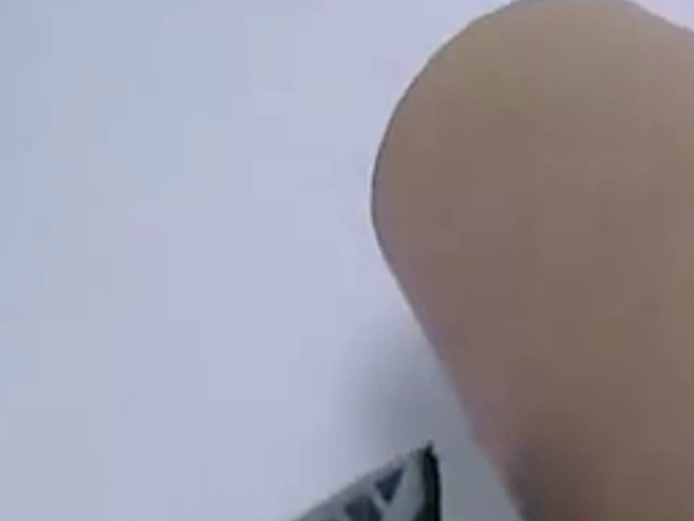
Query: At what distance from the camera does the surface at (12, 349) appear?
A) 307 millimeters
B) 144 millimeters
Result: A)
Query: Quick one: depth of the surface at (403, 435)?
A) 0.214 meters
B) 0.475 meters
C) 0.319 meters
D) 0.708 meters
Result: A)
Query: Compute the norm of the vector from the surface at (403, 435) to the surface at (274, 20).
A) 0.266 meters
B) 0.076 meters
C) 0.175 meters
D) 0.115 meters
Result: D)
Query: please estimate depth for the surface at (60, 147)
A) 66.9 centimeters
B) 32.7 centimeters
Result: B)
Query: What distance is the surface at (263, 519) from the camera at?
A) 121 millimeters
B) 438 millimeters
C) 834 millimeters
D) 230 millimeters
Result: D)
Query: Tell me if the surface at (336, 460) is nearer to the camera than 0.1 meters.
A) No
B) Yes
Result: A)
